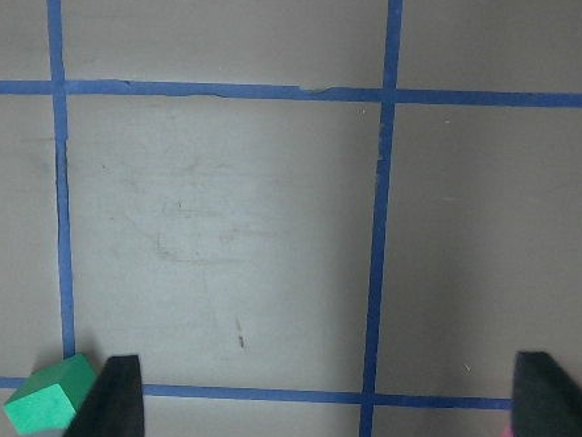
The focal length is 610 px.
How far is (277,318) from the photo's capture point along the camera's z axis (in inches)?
18.54

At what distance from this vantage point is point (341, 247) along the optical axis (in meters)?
0.46

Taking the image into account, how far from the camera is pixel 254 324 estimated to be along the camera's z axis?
1.548ft

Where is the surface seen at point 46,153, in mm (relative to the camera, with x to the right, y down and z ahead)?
(-182, -48, 452)

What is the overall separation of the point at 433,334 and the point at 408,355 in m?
0.03

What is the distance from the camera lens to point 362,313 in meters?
0.47

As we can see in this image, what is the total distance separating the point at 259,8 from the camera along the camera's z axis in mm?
434

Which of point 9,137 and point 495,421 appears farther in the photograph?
point 495,421

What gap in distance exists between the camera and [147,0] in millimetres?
434

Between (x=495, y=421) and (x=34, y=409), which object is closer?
(x=34, y=409)

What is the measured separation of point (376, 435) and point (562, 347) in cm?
15.8

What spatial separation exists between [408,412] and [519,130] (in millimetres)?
231

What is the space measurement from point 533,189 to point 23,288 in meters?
0.39

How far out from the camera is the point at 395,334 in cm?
47.2

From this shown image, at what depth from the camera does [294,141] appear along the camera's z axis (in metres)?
0.45

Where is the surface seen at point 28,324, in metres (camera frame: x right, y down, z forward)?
(-0.206, 0.083, 0.474)

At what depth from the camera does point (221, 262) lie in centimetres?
46.4

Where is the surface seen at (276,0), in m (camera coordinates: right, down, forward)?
(-0.010, -0.155, 0.434)

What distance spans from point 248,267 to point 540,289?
22.1cm

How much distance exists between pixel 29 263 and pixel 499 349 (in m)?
0.37

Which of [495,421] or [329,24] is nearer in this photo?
[329,24]
